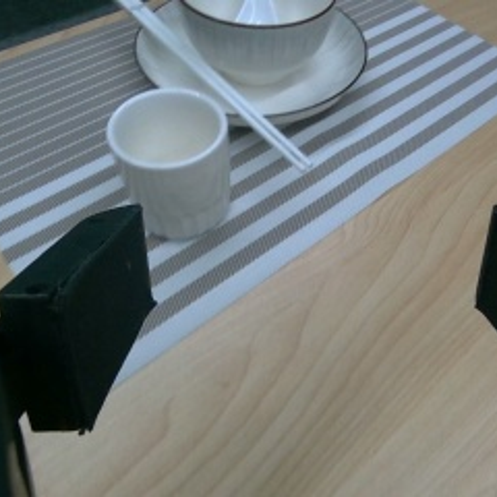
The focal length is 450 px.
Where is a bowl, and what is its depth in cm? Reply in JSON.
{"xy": [259, 46], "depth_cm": 30.4}
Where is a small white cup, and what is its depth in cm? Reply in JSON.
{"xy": [166, 125], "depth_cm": 27.6}
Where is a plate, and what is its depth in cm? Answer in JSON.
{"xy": [280, 100], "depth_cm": 35.6}
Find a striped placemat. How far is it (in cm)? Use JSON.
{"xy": [15, 119], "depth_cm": 33.6}
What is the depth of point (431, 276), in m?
0.28
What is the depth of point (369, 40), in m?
0.42
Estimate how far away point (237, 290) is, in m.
0.27
